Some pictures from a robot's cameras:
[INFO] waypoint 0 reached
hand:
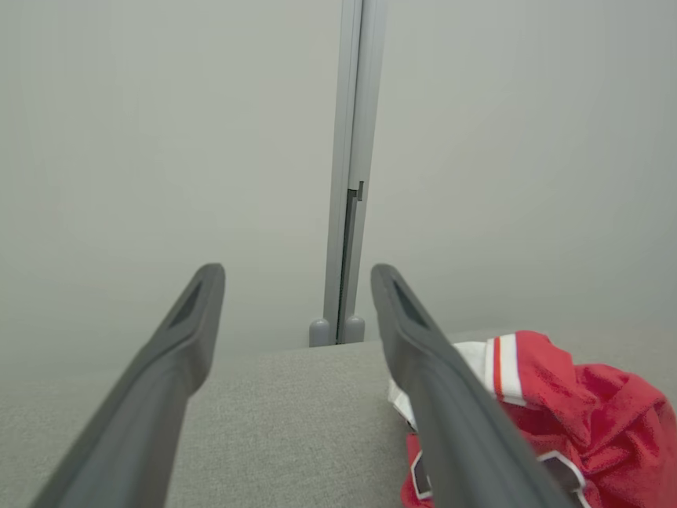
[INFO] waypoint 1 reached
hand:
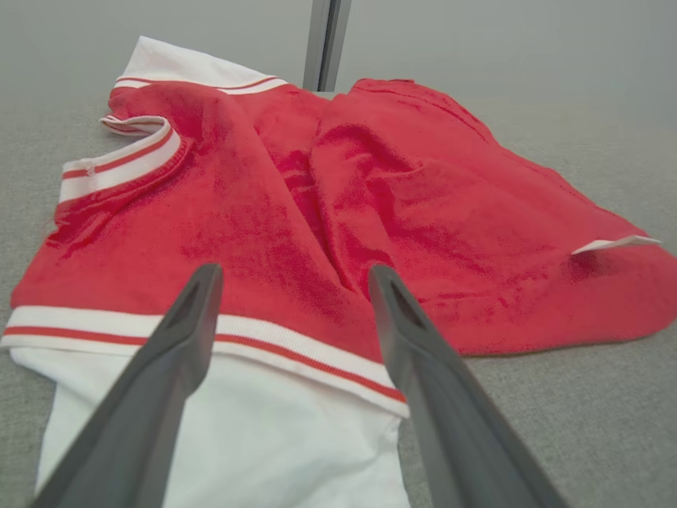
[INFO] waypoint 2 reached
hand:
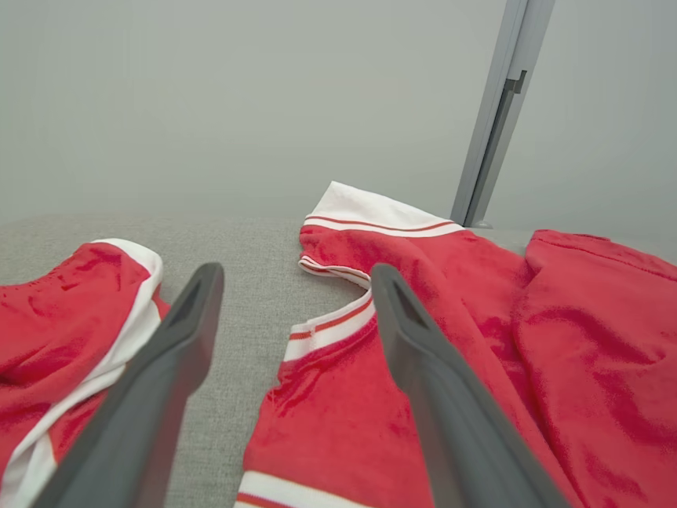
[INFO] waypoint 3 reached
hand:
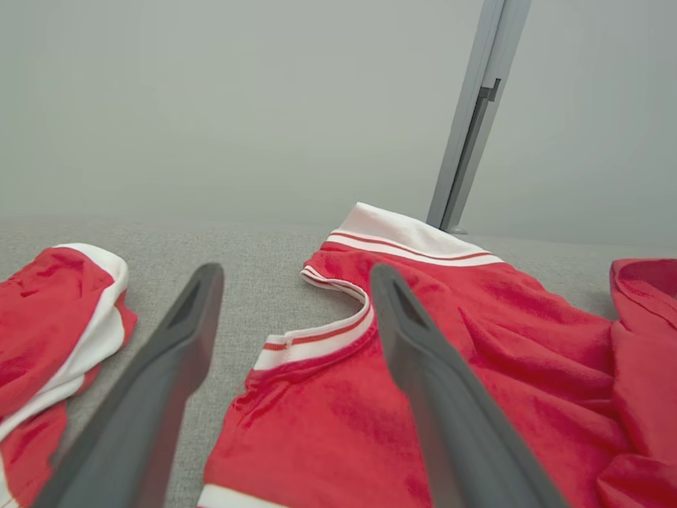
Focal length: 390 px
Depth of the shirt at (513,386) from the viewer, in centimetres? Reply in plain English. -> The depth of the shirt at (513,386) is 22.2 cm.
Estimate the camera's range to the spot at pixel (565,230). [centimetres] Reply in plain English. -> In camera coordinates, the spot at pixel (565,230) has a depth of 74.5 cm.
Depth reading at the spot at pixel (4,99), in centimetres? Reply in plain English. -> Measured from the camera, the spot at pixel (4,99) is 56.2 cm away.
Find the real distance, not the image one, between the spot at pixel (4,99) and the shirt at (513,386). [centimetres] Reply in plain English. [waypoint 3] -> The distance of the spot at pixel (4,99) from the shirt at (513,386) is about 79.3 cm.
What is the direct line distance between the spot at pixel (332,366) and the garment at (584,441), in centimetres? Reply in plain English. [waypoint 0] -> The garment at (584,441) lies at a distance from the spot at pixel (332,366) of about 24.7 cm.
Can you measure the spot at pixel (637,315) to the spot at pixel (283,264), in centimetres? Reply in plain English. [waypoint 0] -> The direct distance between the spot at pixel (637,315) and the spot at pixel (283,264) works out to 84.9 cm.
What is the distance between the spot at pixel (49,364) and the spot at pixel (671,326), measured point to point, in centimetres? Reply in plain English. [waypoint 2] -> In the real scene, the spot at pixel (49,364) and the spot at pixel (671,326) are separated by 35.9 cm, point to point.
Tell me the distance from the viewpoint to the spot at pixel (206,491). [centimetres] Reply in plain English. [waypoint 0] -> Looking through the camera, the spot at pixel (206,491) is about 24.4 cm away.
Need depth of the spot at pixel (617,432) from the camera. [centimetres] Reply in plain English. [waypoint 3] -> From the lens, the spot at pixel (617,432) is about 19.6 cm away.
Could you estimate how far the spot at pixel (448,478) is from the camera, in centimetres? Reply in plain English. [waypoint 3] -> The spot at pixel (448,478) sits 6.2 cm from the camera.
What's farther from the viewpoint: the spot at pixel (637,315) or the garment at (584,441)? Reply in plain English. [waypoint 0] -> Given the spot at pixel (637,315) and the garment at (584,441), the farther one from the lens is the spot at pixel (637,315).
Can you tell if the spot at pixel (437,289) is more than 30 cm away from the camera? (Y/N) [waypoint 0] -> Y.
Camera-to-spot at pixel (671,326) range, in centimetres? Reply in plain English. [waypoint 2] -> From where the picture was taken, the spot at pixel (671,326) is about 24.9 cm away.
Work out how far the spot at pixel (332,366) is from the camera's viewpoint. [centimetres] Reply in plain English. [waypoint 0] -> In camera coordinates, the spot at pixel (332,366) has a depth of 39.8 cm.
